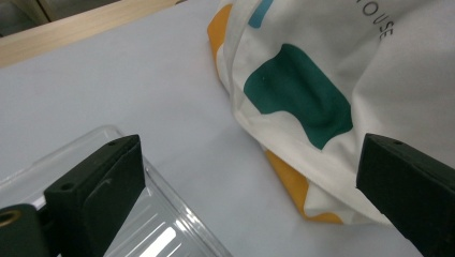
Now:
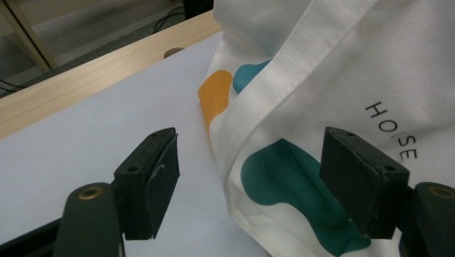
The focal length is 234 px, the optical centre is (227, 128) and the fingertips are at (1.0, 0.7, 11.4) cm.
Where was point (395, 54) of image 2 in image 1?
out of view
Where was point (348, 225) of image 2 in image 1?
[335, 121]
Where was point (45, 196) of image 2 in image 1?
[70, 101]
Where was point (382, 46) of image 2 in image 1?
out of view
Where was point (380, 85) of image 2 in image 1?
out of view
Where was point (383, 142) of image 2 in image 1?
[367, 32]
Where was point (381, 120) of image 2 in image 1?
[365, 3]
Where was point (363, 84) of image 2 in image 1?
out of view
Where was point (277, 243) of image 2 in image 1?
[272, 138]
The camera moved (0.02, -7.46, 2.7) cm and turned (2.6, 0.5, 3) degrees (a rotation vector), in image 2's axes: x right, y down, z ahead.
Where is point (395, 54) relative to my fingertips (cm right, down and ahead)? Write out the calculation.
Match in image 1: out of view, so can't triangulate
Depth by eye: about 13.2 cm
Right of the camera: about 9.6 cm
Down from the camera: about -4.3 cm
From the fingertips = (right, down, depth) - fingertips = (9.6, -4.3, 13.2) - (1.0, 0.7, 11.4) = (8.6, -5.0, 1.8) cm
Between the fingers? no
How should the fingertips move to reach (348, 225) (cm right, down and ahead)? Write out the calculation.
Match in image 1: (335, 121)
Lens distortion: small
Corrected for the turn = (335, 121) rotated by (-2.6, -0.5, -3) degrees = (332, 126)
Shift in y = 126 - 225 = -99 px
Pixels from centre = 126 - 128 = -2 px
Depth = (focal length * move down - pixels from centre * move ahead) / shift = (234 * (-7.46) - (-2) * 2.7) / (-99) = (-1745.64 - (-5.4)) / (-99) = -1740.24 / (-99) = 17.6 cm
Right of the camera = (x - centre x) * depth / focal length = (348 - 227) * 17.6 / 234 = 9.1 cm
Down from the camera = (y - centre y) * depth / focal length = (225 - 128) * 17.6 / 234 = 7.3 cm
From the fingertips = (right, down, depth) - fingertips = (9.1, 7.3, 17.6) - (1.0, 0.7, 11.4) = (8.1, 6.6, 6.2) cm
Between the fingers? no
